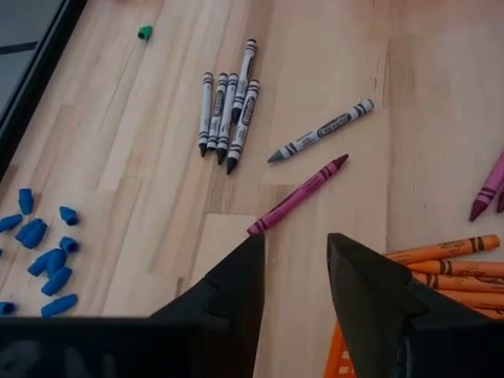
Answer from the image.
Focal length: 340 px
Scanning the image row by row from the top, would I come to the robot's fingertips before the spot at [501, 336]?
Yes.

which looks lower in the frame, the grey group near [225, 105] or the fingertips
The fingertips.

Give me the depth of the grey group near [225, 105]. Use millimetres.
297 mm.

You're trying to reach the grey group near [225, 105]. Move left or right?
Left.

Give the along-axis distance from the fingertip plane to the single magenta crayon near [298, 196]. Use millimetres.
132 mm.

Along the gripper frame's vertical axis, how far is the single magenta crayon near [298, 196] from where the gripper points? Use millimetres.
31 mm down.

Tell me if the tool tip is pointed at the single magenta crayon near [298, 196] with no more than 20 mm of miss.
No.

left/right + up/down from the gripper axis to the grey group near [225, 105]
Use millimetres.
51 mm left, 25 mm up.

